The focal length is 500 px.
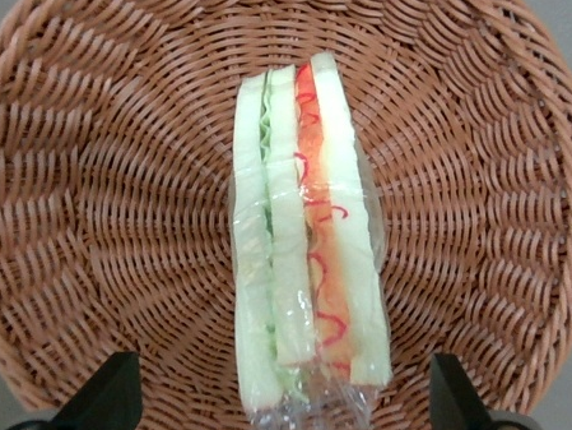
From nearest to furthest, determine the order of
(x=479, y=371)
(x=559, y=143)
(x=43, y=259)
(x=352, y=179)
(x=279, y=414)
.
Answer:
1. (x=279, y=414)
2. (x=352, y=179)
3. (x=559, y=143)
4. (x=479, y=371)
5. (x=43, y=259)

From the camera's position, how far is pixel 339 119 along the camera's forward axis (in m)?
0.187

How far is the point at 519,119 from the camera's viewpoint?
0.709 feet

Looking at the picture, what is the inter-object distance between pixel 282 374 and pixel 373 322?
0.033m

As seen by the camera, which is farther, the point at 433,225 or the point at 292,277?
the point at 433,225

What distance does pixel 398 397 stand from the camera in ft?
0.867

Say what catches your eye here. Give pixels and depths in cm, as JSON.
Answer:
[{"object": "round reddish-brown basket", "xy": [69, 172], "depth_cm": 26.8}, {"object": "sandwich", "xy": [303, 236], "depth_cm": 16.6}]

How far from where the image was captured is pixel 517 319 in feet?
0.756

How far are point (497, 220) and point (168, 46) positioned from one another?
0.189 m

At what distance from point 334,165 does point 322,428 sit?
0.532 ft

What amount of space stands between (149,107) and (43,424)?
0.572ft

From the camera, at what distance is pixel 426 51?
0.235 meters

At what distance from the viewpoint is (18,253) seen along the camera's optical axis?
25.3cm

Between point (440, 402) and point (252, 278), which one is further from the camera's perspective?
point (252, 278)

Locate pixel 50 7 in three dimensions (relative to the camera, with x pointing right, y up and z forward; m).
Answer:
(-0.098, 0.087, 0.212)

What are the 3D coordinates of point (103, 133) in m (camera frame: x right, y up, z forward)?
(-0.094, 0.043, 0.264)

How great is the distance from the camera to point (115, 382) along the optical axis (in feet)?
0.447

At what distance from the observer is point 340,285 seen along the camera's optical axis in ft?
0.521
